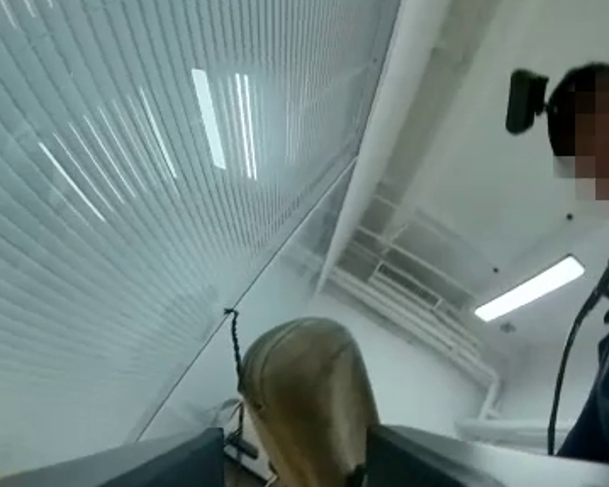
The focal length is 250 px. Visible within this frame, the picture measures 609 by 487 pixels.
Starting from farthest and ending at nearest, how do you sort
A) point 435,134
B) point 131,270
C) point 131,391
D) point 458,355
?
point 458,355 > point 435,134 > point 131,391 > point 131,270

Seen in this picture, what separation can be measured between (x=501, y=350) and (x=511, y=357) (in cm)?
19.5

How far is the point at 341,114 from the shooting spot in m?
1.05

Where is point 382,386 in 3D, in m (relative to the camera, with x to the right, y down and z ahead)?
(1.085, 1.881, 3.018)

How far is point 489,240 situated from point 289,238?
8.010 ft

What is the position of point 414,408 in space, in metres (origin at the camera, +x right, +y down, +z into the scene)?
(1.581, 2.214, 2.924)

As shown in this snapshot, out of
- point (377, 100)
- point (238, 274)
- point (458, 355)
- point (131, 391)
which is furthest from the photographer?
point (458, 355)

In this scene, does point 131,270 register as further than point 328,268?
No

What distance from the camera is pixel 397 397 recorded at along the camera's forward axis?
2967mm

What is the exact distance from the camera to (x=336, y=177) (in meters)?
1.48

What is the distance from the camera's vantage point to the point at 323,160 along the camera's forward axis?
1138mm

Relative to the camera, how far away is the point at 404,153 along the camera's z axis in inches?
100.47

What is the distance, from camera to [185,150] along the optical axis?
438 mm

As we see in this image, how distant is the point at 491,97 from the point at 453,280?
208.5 centimetres

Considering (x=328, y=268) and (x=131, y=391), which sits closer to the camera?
(x=131, y=391)

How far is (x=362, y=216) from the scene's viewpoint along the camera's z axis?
3307 mm

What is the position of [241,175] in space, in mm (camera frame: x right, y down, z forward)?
(-158, -177, 650)

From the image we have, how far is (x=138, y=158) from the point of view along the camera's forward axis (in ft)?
1.16

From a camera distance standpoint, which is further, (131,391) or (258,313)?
(258,313)

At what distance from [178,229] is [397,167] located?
2638mm

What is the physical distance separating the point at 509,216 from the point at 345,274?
1967mm

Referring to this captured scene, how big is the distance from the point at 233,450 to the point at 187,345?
2.54m

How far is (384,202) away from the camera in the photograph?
303.6 centimetres
